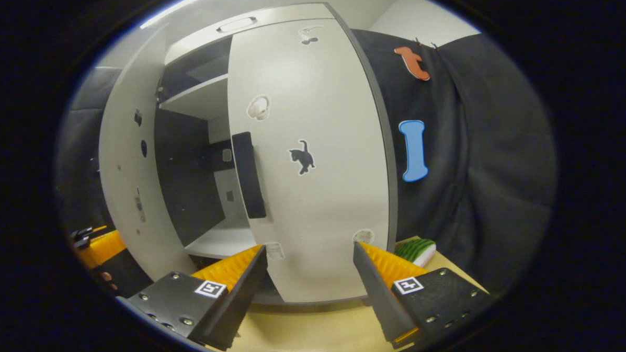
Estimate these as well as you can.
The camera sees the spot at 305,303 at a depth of 32.7 cm.
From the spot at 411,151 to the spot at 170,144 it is 83.3 cm.
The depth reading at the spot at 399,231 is 66.0 cm.
